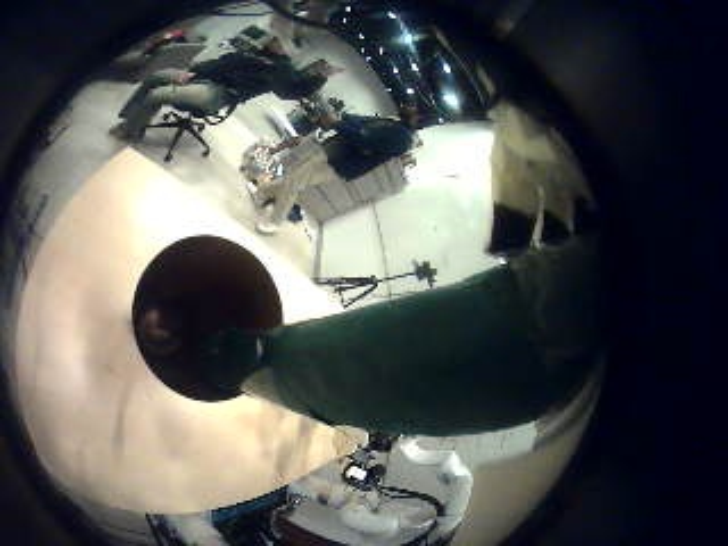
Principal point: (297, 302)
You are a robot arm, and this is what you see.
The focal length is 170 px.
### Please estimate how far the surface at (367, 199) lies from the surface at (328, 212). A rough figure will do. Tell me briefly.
About 2 ft.

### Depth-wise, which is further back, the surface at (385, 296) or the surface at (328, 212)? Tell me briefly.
Farther: the surface at (328, 212)

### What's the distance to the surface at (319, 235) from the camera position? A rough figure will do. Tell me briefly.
7 ft from the camera.

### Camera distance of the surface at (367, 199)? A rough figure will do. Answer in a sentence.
The depth is 6 ft.

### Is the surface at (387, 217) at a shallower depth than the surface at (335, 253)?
yes

